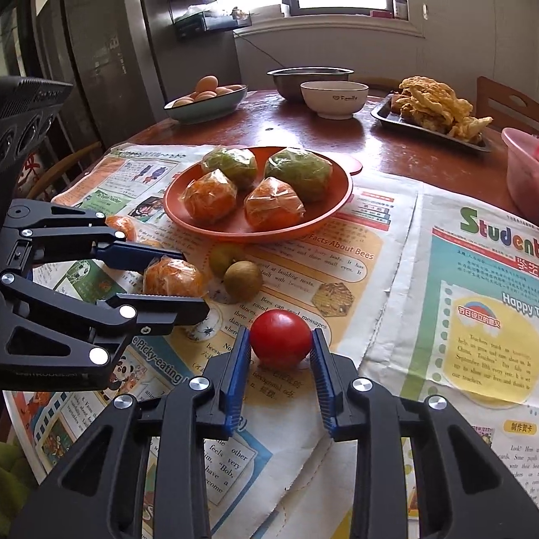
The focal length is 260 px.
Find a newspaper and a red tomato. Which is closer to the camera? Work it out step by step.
Newspaper: at (334, 275), depth ≈ 15.8 cm
Red tomato: at (281, 339), depth ≈ 10.9 cm
Depths: 10.9 < 15.8
Closer to the camera: red tomato
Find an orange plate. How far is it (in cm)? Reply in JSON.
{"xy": [341, 193], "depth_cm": 17.9}
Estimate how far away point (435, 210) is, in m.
0.19
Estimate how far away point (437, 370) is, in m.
0.11
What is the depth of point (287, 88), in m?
0.42
